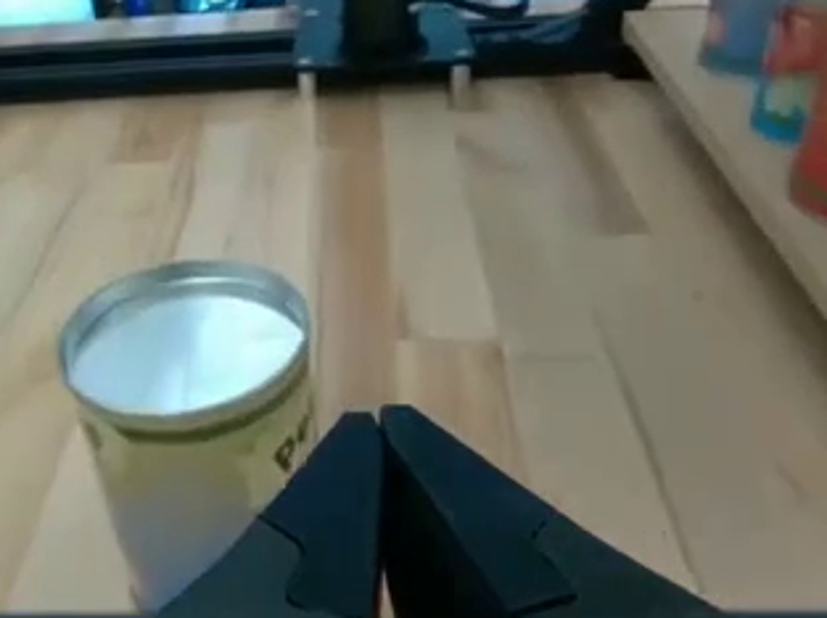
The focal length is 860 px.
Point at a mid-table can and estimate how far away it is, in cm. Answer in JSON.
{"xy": [188, 336], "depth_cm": 22.8}
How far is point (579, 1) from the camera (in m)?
0.658
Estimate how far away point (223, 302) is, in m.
0.239
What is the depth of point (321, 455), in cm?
9.1
